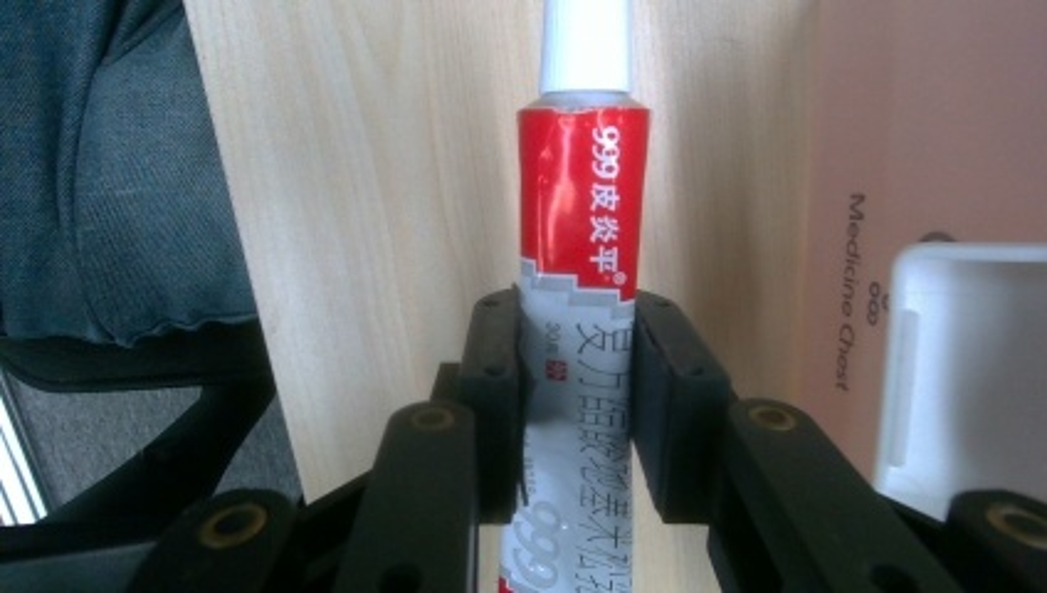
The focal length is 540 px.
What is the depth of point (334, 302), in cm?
19.1
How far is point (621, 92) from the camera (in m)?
0.07
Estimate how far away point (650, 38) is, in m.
0.17
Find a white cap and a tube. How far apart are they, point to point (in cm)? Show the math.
White cap: pixel (586, 40), depth ≈ 6.7 cm
Tube: pixel (583, 124), depth ≈ 6.7 cm
Difference in the image plane ≈ 1.1 cm
Depth difference = 6.7 − 6.7 = 0.0 cm
Total distance = √(difference in the image plane² + depth difference²) = √(1.1² + 0.0²) = 1.1 cm
